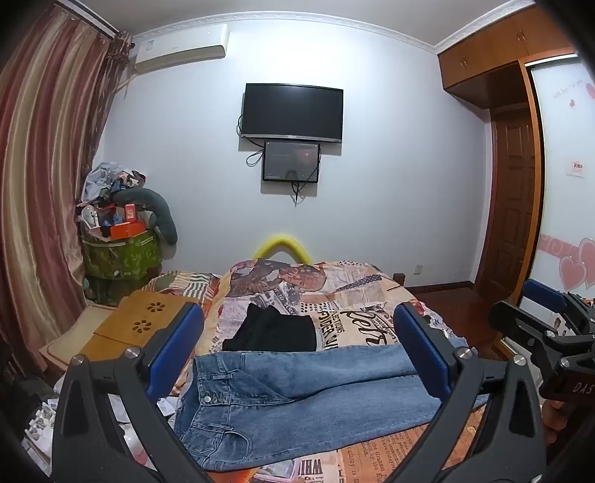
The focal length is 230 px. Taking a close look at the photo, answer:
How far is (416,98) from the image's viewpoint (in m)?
1.53

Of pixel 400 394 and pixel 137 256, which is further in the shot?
pixel 137 256

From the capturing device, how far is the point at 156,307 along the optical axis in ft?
2.45

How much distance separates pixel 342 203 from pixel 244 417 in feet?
5.18

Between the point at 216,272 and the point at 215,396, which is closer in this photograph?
the point at 215,396

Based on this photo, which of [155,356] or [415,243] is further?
[415,243]

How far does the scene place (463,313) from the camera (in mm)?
1554

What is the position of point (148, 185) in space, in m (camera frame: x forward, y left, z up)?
(1.528, 1.210, 0.439)

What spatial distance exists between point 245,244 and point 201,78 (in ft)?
4.64

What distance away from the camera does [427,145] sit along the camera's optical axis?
1.65 m

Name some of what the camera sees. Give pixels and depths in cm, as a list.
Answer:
- blue jeans (308, 394): 40.5 cm
- bed (372, 289): 87.5 cm
- folded black garment (275, 330): 69.5 cm

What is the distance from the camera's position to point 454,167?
1.73 m

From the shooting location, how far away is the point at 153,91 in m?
1.33

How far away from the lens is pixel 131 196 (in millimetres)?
1298

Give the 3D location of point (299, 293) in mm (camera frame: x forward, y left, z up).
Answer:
(892, -6, -216)

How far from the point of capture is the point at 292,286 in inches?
36.03

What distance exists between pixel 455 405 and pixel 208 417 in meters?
0.46

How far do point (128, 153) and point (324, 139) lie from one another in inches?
63.82
